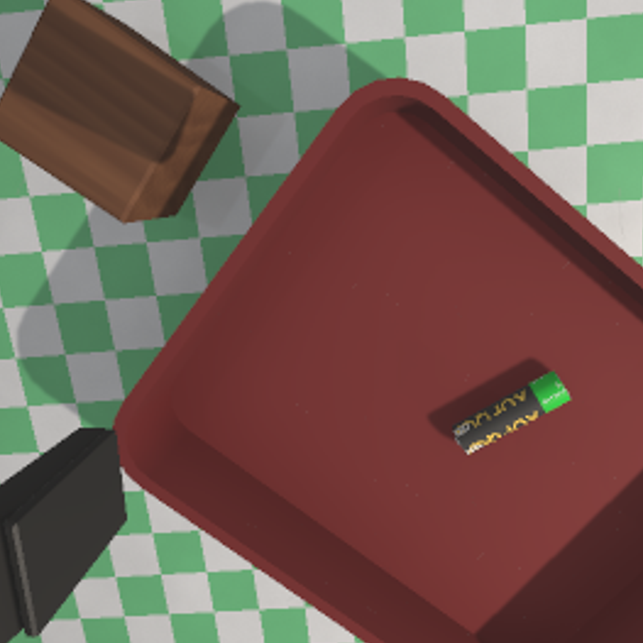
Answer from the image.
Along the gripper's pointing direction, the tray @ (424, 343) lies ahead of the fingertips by 0.150 m.
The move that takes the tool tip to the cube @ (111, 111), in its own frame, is 0.094 m left, 0.073 m up and 0.103 m forward.
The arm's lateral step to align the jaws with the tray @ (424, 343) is 0.010 m right.
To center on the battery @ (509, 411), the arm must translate right.
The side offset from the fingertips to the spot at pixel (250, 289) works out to 0.064 m left.
